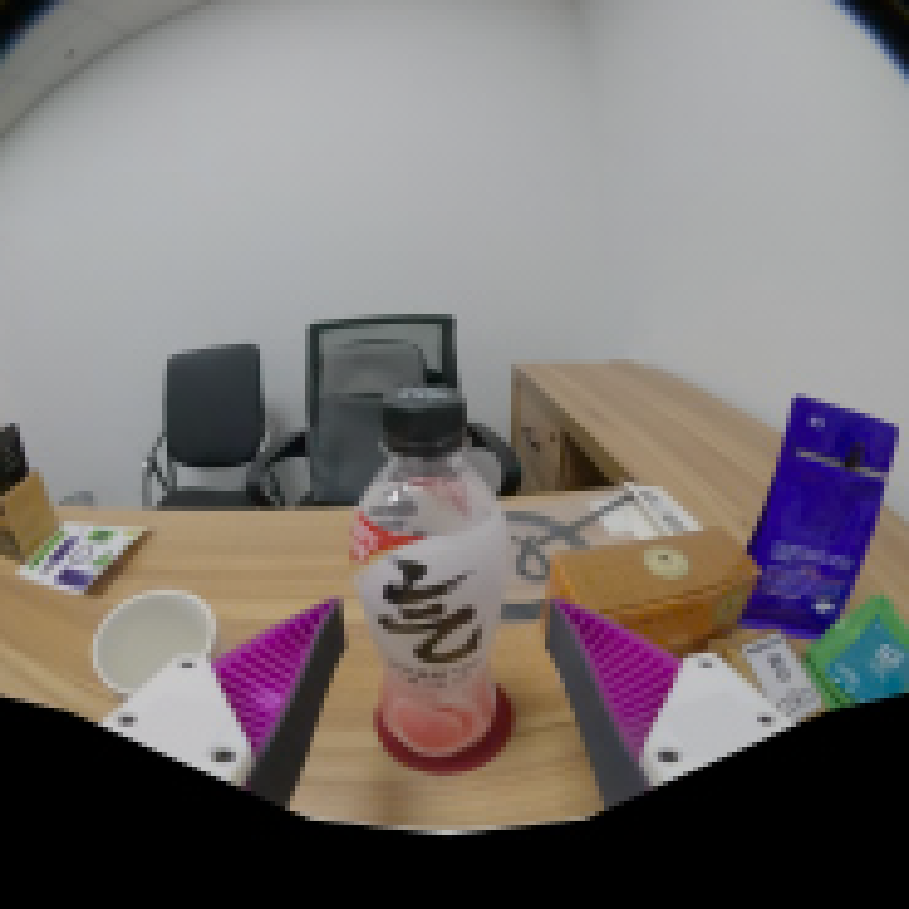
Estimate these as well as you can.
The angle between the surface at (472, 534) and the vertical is 34°.
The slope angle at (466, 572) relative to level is 76°.
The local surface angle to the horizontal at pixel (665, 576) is 1°.
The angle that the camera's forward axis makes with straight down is 67°.
